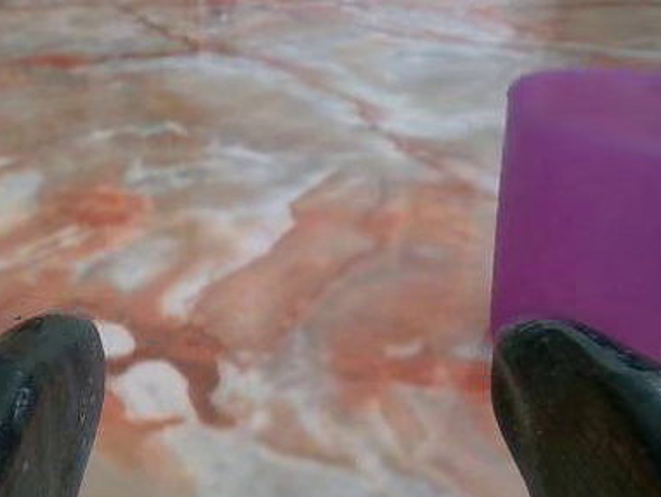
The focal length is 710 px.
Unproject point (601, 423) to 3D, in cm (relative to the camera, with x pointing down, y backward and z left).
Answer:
(1.9, -7.8, -2.9)

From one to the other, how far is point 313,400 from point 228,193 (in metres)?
0.15

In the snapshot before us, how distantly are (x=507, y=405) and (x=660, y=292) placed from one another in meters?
0.12

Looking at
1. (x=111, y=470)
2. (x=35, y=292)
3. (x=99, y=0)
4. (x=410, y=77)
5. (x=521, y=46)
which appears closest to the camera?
(x=111, y=470)

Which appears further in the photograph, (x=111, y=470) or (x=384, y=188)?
(x=384, y=188)

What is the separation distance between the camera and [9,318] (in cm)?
23.6

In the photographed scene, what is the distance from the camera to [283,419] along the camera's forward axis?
20.2 cm

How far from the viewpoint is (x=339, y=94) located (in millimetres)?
486

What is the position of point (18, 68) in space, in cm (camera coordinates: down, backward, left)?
(-13.8, -51.8, 23.9)

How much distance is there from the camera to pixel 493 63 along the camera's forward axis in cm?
57.5

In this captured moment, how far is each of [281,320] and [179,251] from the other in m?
0.06

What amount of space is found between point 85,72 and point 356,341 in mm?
374

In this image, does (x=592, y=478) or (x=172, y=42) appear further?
(x=172, y=42)

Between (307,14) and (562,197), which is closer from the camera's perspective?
(562,197)

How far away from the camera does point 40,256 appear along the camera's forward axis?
27.4cm

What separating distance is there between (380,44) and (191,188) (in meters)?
0.33

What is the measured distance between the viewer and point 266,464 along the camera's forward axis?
0.19m

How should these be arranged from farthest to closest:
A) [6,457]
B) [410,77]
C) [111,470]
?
1. [410,77]
2. [111,470]
3. [6,457]

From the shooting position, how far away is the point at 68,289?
0.835 ft

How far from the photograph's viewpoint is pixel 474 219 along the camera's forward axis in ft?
1.07

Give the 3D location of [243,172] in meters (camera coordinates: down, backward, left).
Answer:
(-0.039, -0.358, 0.045)

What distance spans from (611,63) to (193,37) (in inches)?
13.63

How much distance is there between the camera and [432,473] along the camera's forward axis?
0.618 feet
